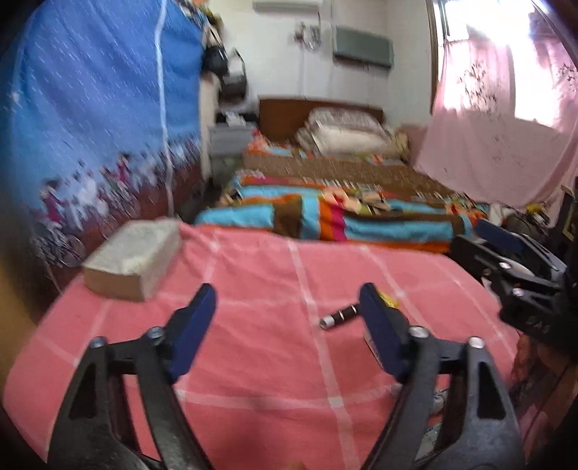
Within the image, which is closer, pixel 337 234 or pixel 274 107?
pixel 337 234

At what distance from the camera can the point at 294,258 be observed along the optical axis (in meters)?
0.267

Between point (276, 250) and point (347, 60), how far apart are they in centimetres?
264.9

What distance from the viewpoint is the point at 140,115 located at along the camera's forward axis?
676 millimetres

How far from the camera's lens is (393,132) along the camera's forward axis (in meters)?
1.870

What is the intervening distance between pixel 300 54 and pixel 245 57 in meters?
0.607

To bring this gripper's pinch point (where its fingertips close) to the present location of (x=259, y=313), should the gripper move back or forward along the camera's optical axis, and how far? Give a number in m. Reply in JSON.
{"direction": "forward", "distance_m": 0.056}

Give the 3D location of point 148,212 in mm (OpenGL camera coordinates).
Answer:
(-601, 80, -845)

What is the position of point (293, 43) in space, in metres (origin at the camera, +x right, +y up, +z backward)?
(0.092, 2.075, -1.811)

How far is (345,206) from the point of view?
0.605 m

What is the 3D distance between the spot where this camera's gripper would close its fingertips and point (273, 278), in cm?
10.2

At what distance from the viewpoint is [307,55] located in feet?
6.217

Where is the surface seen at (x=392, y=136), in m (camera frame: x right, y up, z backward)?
(1.049, 0.921, -1.845)

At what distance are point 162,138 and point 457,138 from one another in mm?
1833

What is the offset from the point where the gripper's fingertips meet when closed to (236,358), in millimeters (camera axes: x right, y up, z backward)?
(-35, -60, -12)

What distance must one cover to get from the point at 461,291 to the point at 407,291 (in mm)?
88

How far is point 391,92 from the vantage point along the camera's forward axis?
1987 millimetres

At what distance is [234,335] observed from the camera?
0.162 meters

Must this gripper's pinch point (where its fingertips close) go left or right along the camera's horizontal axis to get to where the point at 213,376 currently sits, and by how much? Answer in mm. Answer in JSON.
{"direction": "left", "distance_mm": 50}

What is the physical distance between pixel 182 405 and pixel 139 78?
1035 millimetres

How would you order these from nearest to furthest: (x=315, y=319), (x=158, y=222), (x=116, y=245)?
(x=315, y=319) → (x=116, y=245) → (x=158, y=222)

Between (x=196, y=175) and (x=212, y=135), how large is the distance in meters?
0.606

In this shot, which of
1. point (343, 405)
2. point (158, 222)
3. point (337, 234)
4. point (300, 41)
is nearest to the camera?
point (343, 405)

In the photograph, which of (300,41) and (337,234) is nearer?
(337,234)

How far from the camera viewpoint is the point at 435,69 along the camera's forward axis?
3.818 ft

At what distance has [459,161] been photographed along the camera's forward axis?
1.120 metres

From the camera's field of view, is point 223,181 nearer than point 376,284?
No
